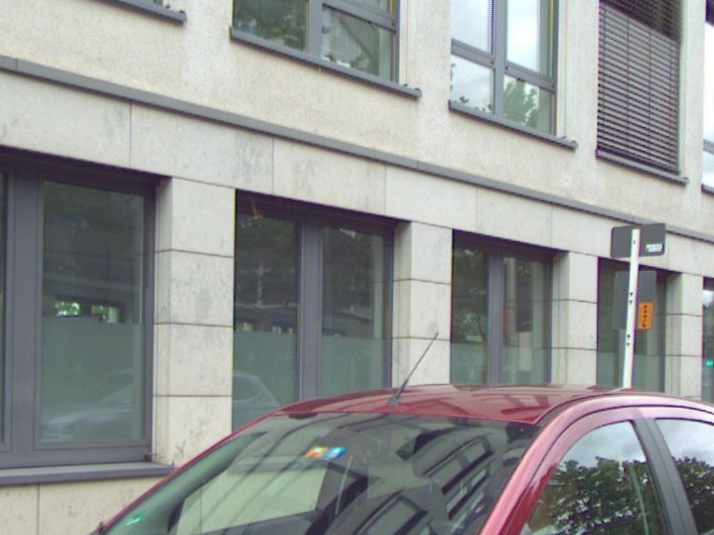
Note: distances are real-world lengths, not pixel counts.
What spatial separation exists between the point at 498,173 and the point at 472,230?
1.93 feet

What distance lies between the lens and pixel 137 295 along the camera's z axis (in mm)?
6940

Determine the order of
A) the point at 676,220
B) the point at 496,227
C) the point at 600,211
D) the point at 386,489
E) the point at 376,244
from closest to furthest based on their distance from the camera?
the point at 386,489
the point at 376,244
the point at 496,227
the point at 600,211
the point at 676,220

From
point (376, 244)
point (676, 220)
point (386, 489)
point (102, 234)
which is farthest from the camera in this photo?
point (676, 220)

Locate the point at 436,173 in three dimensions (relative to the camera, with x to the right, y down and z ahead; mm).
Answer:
(683, -806, 9257)

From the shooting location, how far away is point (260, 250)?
1252 centimetres

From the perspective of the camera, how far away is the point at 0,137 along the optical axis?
5934 millimetres

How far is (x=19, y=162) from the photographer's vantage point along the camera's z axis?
6231 millimetres

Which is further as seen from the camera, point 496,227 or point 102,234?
point 102,234

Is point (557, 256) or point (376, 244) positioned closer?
point (376, 244)

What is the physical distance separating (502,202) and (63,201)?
4.25 metres

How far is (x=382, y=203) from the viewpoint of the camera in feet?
28.4

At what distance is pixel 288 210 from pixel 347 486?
14.6ft

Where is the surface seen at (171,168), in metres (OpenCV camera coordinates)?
(-1.33, -0.67, 6.96)

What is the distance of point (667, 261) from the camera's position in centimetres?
1259

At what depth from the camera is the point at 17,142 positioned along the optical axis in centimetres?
604

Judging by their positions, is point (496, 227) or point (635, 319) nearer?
point (496, 227)

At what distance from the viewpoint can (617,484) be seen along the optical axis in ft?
11.7

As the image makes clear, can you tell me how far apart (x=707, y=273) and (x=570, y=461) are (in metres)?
10.9

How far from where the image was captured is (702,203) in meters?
13.4

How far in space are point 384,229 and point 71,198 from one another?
9.30ft

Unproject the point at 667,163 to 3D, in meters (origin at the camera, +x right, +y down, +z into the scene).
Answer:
(3.80, -1.21, 13.22)

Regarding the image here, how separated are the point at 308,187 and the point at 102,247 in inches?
147
